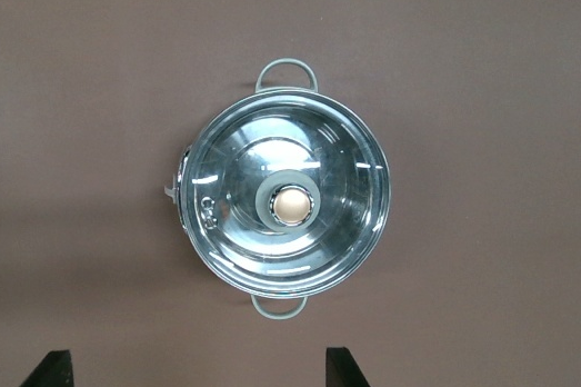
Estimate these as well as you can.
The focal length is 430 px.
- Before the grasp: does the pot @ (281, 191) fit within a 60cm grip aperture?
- Yes
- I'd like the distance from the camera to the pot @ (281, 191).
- Somewhere near 17.6in.
